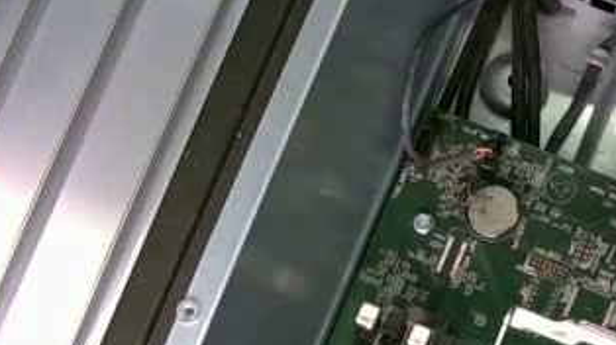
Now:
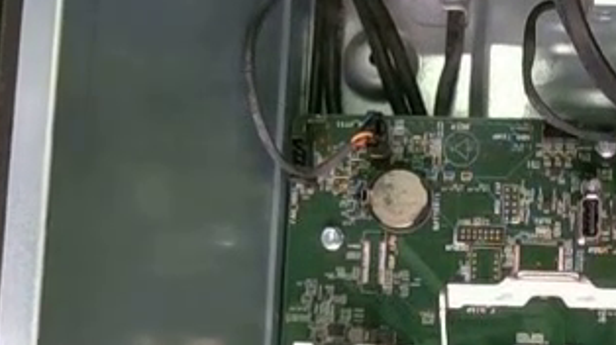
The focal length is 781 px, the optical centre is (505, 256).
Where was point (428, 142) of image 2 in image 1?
[534, 171]
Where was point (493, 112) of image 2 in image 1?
[596, 165]
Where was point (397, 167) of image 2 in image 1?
[500, 184]
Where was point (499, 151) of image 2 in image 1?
[590, 202]
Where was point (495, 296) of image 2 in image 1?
[552, 331]
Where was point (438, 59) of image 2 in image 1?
[565, 100]
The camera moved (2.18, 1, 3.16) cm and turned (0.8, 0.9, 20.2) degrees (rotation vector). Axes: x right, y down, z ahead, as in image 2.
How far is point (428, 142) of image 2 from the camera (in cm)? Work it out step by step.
In image 1: (534, 171)
Lens distortion: small
Corrected for the turn = (534, 171) rotated by (-0.8, -0.9, -20.2) degrees = (493, 179)
Parallax in x = 493 - 428 = 65 px
Pixels from centre = 493 - 505 = -12 px
Depth = (focal length × move right - pixels from centre × move ahead) / parallax = (781 × 2.18 - (-12) × 3.16) / 65 = (1702.58 - (-37.92)) / 65 = 1740.5 / 65 = 26.8 cm
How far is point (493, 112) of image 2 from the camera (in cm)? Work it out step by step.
In image 1: (596, 165)
Lens distortion: small
Corrected for the turn = (596, 165) rotated by (-0.8, -0.9, -20.2) degrees = (549, 152)
Parallax in x = 549 - 493 = 56 px
Pixels from centre = 549 - 505 = 44 px
Depth = (focal length × move right - pixels from centre × move ahead) / parallax = (781 × 2.18 - 44 × 3.16) / 56 = (1702.58 - 139.04) / 56 = 1563.54 / 56 = 27.9 cm
